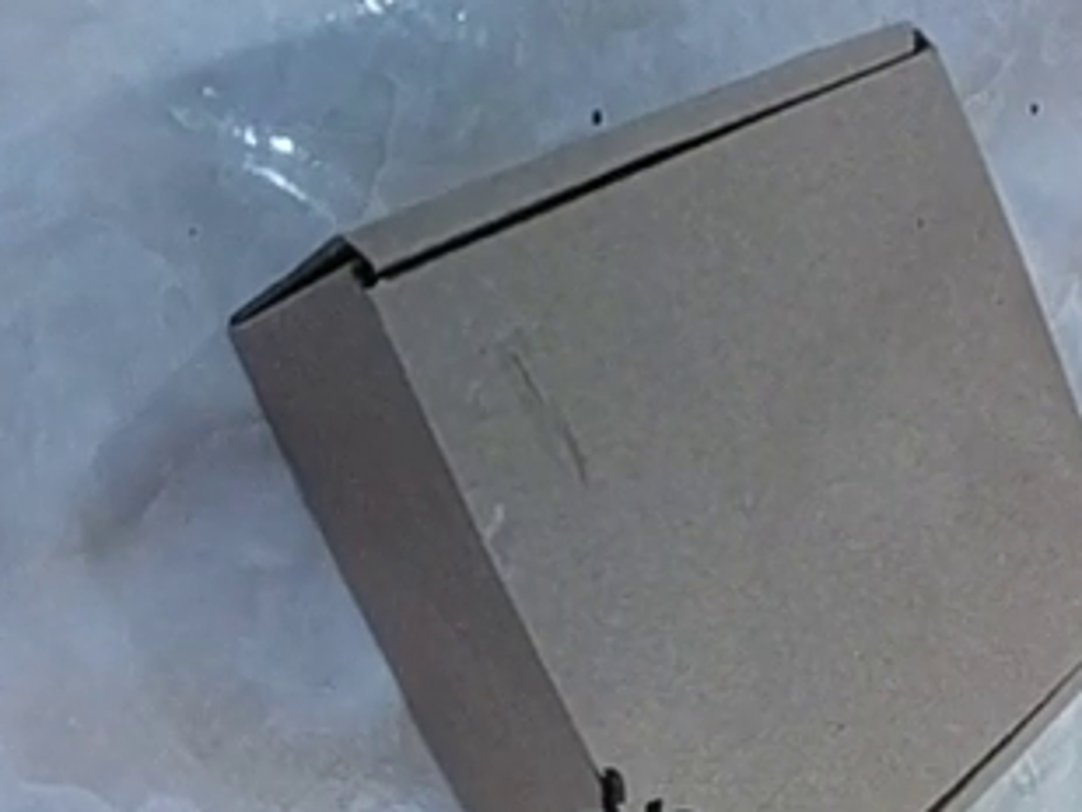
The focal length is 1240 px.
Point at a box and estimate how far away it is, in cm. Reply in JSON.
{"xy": [681, 435], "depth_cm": 15.2}
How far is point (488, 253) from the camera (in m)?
0.143
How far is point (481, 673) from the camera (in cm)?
15.6
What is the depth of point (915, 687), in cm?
16.3
